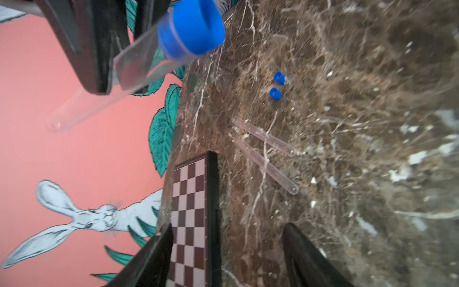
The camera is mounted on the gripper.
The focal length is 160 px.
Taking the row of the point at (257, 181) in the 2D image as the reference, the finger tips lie below it.
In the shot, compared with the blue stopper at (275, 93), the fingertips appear lower.
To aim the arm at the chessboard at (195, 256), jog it 5.8 cm to the left and 23.8 cm down.
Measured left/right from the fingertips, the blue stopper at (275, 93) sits 8.8 cm to the right.
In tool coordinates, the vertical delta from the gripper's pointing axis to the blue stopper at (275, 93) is 2.7 cm up.
